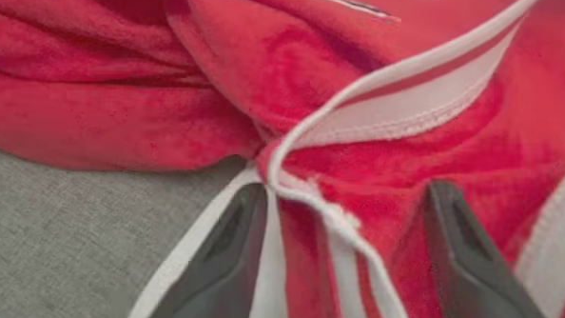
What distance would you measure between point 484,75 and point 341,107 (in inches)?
1.43

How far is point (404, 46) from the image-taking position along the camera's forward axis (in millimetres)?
117

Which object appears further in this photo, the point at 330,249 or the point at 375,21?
the point at 375,21

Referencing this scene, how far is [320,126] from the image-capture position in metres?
0.105

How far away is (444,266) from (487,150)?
38 mm

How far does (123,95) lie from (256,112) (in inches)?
2.00

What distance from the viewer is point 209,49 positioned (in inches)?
5.01

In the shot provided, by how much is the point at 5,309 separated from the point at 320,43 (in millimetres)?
115

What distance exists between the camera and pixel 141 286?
0.475 ft

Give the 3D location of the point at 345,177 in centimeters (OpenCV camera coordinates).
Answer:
(1.5, 0.4, 11.0)

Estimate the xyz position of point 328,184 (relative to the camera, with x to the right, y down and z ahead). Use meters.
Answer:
(0.010, 0.006, 0.105)

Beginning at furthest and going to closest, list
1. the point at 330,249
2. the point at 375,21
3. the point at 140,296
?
the point at 140,296
the point at 375,21
the point at 330,249

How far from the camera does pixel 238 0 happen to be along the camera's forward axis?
0.126 metres

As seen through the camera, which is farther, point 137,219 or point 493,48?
point 137,219

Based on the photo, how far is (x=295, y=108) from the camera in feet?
0.384

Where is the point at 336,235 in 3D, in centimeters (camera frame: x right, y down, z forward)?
(1.1, 1.6, 9.6)

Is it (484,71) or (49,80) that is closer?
(484,71)

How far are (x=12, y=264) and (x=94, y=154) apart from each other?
39mm

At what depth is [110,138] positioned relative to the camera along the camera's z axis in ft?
0.482

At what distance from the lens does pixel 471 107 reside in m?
0.111

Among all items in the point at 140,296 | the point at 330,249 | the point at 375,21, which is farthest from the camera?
the point at 140,296

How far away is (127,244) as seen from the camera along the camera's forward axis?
0.493 feet

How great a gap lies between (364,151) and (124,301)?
3.33 inches
